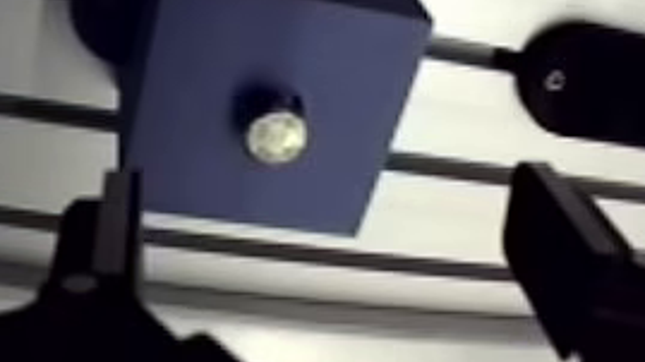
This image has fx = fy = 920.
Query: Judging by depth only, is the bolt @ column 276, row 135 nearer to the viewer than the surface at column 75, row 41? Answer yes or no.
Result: yes
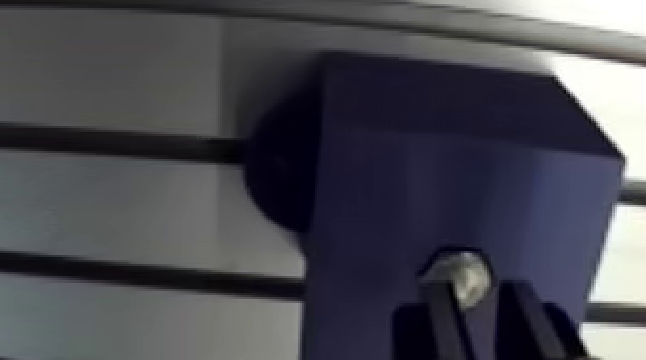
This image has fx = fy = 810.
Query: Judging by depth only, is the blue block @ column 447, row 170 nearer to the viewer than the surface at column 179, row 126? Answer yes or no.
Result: yes
